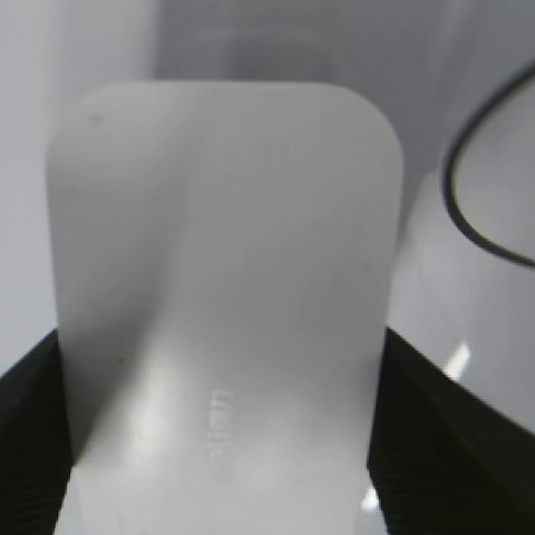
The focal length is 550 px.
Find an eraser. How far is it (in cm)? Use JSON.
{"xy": [222, 256], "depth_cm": 9.5}
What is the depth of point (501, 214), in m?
0.163
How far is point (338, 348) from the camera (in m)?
0.101
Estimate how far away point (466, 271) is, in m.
0.172
